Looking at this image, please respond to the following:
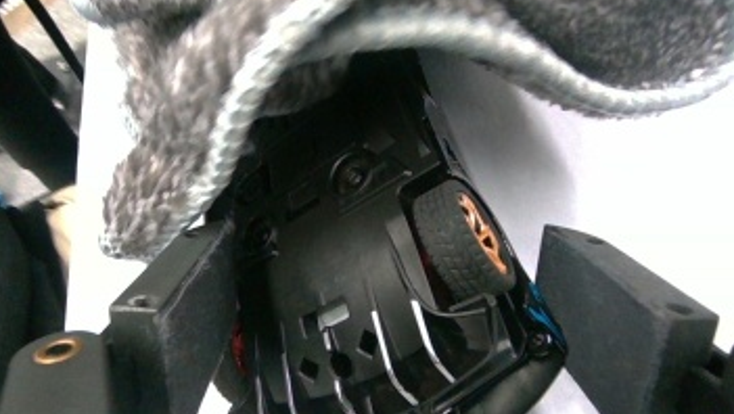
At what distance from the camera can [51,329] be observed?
0.22 metres

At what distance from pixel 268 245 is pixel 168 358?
3.3 centimetres

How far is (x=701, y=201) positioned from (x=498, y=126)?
59mm

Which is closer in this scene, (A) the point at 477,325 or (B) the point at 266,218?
(A) the point at 477,325

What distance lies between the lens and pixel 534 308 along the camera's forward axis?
3.08 inches

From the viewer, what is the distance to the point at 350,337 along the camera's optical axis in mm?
79

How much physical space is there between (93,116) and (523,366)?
0.603ft

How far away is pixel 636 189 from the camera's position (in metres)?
0.13

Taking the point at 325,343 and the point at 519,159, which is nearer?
the point at 325,343

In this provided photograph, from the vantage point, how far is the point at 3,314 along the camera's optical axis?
0.663 feet

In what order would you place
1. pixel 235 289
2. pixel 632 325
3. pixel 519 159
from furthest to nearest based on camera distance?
pixel 519 159
pixel 235 289
pixel 632 325

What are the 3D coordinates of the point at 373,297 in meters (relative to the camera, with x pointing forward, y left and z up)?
(0.080, -0.001, -0.016)

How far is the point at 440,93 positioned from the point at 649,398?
0.11m

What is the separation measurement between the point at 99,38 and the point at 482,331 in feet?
0.69

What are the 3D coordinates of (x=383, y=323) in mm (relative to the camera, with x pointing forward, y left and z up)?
(78, -3, -20)

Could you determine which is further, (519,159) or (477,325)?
(519,159)

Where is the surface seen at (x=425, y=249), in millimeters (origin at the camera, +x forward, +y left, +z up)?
(79, -10, -7)

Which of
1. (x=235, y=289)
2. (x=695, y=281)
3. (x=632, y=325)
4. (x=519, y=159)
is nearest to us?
(x=632, y=325)

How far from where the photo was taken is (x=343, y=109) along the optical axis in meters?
0.10

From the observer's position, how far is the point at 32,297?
0.22m

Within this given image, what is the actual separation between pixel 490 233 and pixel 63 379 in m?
0.07

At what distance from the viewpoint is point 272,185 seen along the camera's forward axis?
0.10 metres

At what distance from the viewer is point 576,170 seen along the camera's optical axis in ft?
0.45
